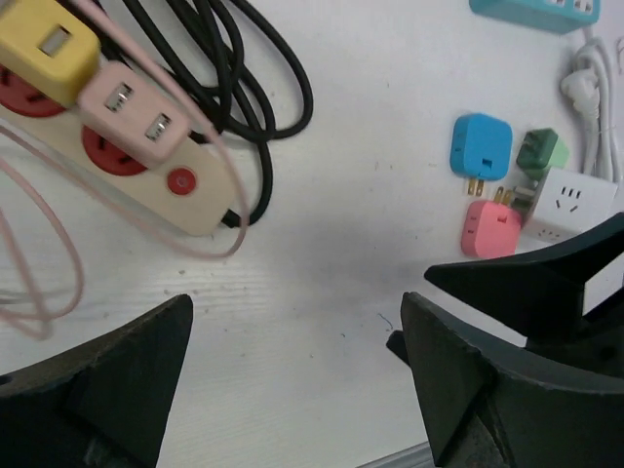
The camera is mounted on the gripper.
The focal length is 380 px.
Query: Suppose the robot wants the white cube socket dead centre in its view. Should it rotate the camera right or left?
[A] right
[B] left
Result: [A]
Query: Gust hitting the white cube socket on its centre-facing side: would it move right or left in the photo?
[A] left
[B] right
Result: [B]
Query: If you cropped rows off the bottom of the photo one at a time, which of the yellow plug at <39, 44> or the white cube socket would disappear first?
[A] the white cube socket
[B] the yellow plug
Result: [A]
Query: Reading the photo row by row from the top, which of the white cube socket or the yellow plug at <39, 44> would you reach first?
[A] the white cube socket
[B] the yellow plug
Result: [B]
Query: Suppose the red switch stays put and the yellow plug at <39, 44> gets nudged away from it. Seen from the camera, does the yellow plug at <39, 44> slide right or left?
[A] left
[B] right
Result: [A]
